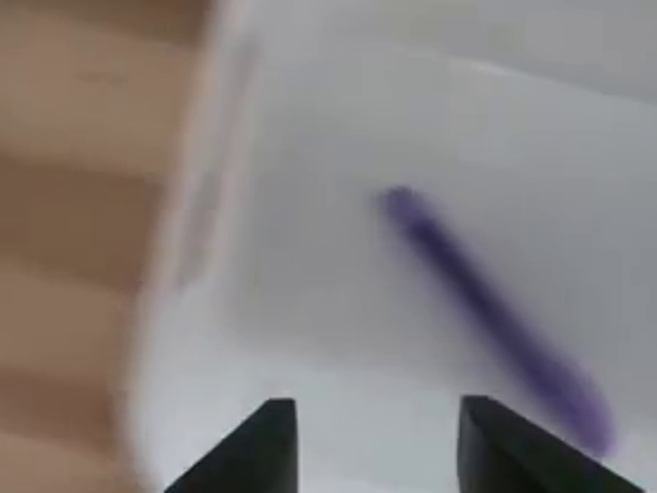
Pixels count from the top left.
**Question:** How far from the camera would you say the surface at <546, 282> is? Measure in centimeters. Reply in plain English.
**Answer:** It's roughly 22.0cm from the lens.

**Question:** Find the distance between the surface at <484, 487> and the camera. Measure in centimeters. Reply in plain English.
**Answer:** 9.0cm.

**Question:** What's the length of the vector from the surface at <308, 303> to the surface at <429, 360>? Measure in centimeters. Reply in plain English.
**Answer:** ~3.7cm

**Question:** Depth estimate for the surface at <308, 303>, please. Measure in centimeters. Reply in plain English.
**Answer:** Somewhere near 21.3cm.

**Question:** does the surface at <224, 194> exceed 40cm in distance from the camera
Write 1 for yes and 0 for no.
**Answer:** 0

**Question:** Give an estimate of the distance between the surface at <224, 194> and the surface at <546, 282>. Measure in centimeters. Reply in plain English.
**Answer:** I'd say 9.4cm.

